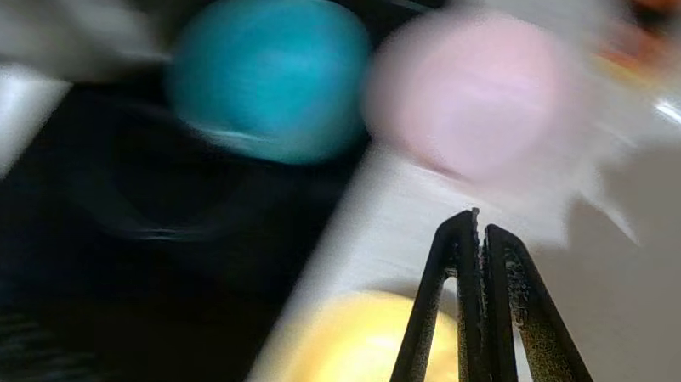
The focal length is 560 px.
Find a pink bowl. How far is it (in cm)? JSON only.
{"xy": [467, 98], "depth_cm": 39.9}
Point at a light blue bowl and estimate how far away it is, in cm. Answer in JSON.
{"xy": [267, 72], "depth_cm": 40.1}
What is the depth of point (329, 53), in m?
0.388
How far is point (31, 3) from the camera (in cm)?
34.4
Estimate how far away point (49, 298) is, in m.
0.394
